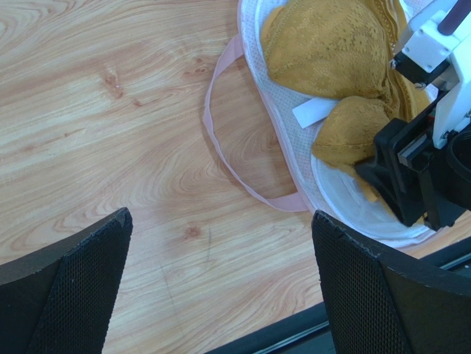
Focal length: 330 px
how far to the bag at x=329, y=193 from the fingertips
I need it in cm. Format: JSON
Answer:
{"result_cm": 19.4}
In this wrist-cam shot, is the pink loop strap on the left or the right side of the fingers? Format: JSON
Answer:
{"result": "right"}
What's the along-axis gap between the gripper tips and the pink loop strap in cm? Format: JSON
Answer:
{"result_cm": 11.6}
